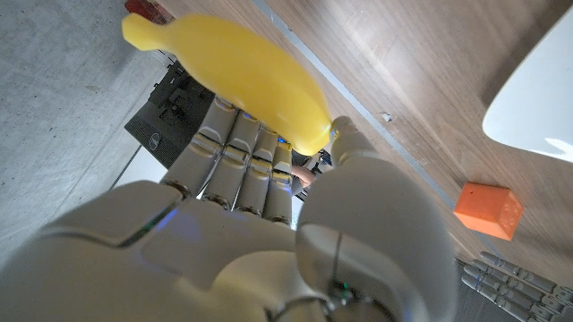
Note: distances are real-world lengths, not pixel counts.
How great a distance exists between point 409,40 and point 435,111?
99 mm

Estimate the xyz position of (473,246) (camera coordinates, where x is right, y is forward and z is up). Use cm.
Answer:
(55.3, 57.5, -21.6)

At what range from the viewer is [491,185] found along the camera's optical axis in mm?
302

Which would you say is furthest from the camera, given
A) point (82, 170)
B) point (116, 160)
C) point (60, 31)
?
point (116, 160)

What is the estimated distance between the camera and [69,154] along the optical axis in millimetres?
933

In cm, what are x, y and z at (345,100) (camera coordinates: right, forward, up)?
(10.5, 33.3, 10.1)

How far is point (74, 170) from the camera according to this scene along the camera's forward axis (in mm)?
1068

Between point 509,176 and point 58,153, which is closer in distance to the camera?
point 509,176

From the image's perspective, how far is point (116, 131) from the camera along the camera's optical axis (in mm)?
1242

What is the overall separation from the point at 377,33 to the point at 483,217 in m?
0.29

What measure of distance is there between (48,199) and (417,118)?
1576 mm

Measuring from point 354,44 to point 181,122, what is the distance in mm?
727

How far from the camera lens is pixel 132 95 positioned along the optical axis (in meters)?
1.15

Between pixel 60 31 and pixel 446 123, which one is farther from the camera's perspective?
pixel 60 31

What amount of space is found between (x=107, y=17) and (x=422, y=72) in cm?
92.5

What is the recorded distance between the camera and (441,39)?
0.574 ft

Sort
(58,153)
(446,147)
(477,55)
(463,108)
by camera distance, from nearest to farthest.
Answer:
(477,55) < (463,108) < (446,147) < (58,153)

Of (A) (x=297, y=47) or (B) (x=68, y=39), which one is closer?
(A) (x=297, y=47)

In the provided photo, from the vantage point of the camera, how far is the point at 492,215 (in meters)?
0.28

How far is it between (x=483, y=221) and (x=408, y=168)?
13.9 centimetres

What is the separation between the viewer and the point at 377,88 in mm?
268

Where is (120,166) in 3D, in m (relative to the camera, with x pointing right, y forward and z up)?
(-1.435, 1.755, -0.008)

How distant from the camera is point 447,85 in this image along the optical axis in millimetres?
208
